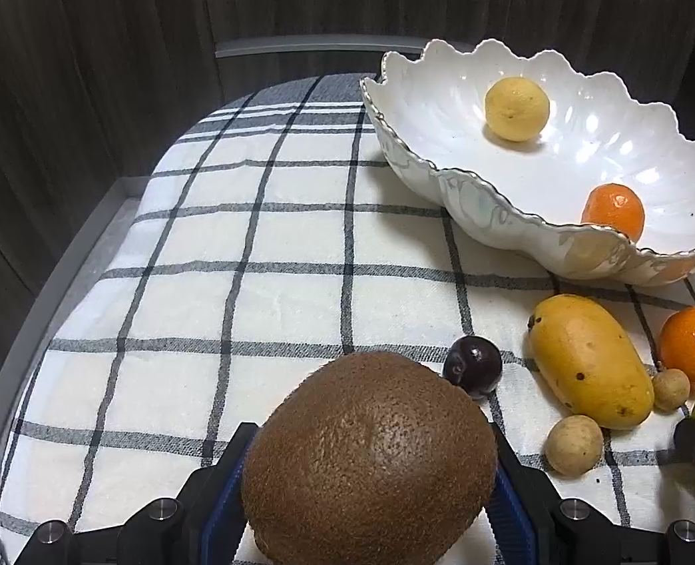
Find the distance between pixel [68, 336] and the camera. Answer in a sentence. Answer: The camera is 20 cm from pixel [68, 336].
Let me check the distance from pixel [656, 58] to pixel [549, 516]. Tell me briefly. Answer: Roughly 96 cm in a straight line.
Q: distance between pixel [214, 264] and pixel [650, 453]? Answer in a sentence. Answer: My estimate is 26 cm.
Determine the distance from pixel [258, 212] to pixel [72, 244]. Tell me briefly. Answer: Somewhere around 89 cm.
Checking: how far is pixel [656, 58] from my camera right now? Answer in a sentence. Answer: I'd say 58 cm.
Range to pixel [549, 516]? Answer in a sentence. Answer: That's 7 cm.
